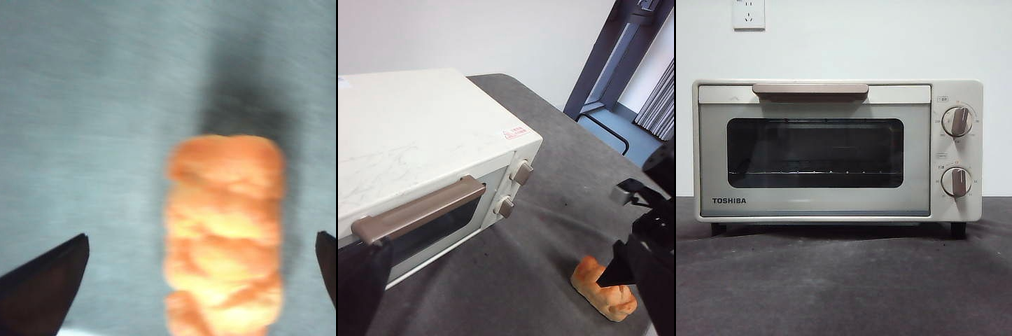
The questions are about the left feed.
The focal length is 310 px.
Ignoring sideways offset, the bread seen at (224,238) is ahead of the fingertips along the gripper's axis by 0.9 centimeters.
